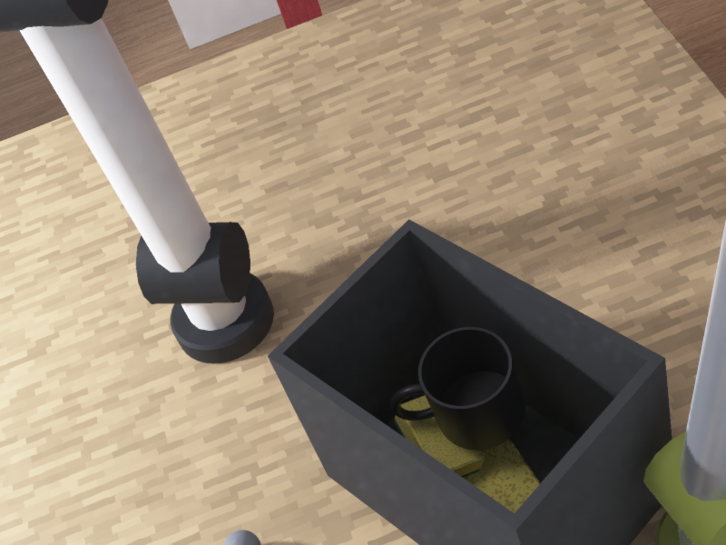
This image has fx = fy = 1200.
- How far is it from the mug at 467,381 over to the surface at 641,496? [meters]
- 0.21 m
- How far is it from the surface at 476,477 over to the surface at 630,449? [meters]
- 0.21 m
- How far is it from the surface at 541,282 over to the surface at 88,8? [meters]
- 0.61 m
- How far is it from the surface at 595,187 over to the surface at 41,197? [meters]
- 0.77 m
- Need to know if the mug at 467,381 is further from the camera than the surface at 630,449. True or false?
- true
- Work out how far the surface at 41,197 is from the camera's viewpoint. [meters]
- 1.69 m
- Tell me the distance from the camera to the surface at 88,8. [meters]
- 1.05 m
